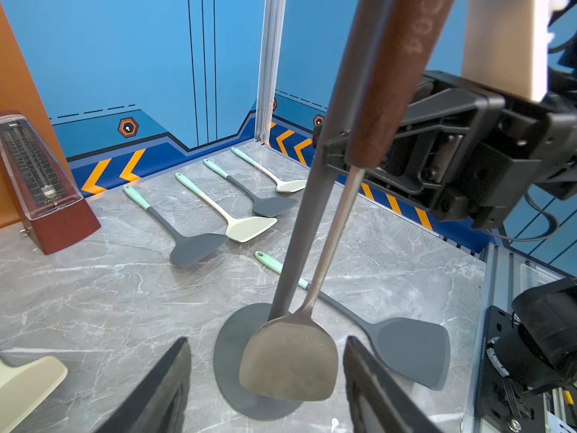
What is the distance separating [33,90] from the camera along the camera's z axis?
376mm

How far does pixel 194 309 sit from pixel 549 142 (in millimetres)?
390

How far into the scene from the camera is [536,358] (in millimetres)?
326

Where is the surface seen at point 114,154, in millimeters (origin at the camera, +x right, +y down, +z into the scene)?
(-410, -136, 532)

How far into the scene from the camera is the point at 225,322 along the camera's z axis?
1.152ft

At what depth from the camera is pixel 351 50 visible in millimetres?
120

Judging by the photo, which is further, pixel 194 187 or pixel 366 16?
pixel 194 187

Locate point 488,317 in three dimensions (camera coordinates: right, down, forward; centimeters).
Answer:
(33.2, 15.8, 43.9)

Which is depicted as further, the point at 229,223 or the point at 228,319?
the point at 229,223

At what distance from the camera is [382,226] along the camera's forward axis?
1.941 feet

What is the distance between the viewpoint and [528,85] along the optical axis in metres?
0.129

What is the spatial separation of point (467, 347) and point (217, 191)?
546mm

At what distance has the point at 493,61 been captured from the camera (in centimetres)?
14.0

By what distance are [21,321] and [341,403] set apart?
1.427ft

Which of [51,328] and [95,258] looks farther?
[95,258]

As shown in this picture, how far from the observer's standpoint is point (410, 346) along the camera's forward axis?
0.355 metres

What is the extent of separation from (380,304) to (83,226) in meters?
0.538
